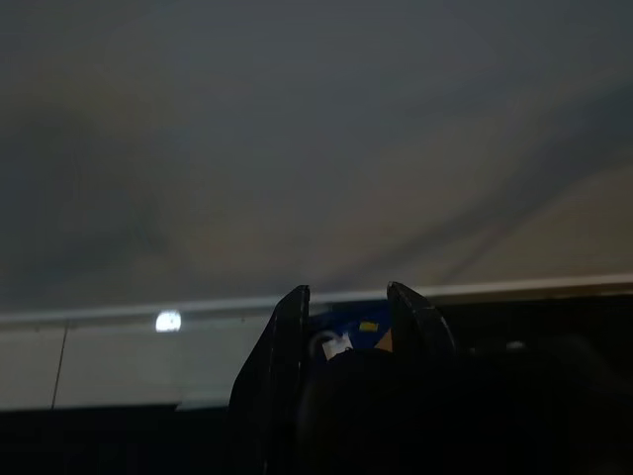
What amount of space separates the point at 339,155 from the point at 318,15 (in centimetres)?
12.2

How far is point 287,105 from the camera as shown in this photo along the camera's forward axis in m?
0.27

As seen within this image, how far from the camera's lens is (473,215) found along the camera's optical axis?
42.3cm

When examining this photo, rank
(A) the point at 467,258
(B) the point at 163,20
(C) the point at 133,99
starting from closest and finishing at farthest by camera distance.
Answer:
(B) the point at 163,20
(C) the point at 133,99
(A) the point at 467,258

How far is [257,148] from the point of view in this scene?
307 mm

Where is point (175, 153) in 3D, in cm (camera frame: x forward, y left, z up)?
(30.6, 11.0, 6.3)

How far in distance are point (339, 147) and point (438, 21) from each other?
0.382ft

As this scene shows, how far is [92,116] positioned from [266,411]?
0.26 m

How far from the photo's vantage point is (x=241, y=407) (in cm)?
8.1

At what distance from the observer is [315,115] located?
28.0 centimetres

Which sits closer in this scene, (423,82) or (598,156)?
(423,82)

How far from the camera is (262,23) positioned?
0.703 feet

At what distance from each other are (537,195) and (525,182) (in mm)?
34

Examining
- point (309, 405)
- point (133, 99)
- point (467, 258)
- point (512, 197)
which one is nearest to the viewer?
point (309, 405)

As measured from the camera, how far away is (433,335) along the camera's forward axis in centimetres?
9.4

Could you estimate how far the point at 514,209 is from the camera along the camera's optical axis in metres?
0.42

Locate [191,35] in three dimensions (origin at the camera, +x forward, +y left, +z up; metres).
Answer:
(0.217, 0.070, 0.109)

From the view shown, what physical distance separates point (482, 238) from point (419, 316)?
1.332ft

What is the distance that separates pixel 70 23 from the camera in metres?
0.21

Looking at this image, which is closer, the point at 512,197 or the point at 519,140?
the point at 519,140

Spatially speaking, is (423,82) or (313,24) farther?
(423,82)

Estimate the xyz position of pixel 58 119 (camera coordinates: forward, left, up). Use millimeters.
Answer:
(269, 175, 79)
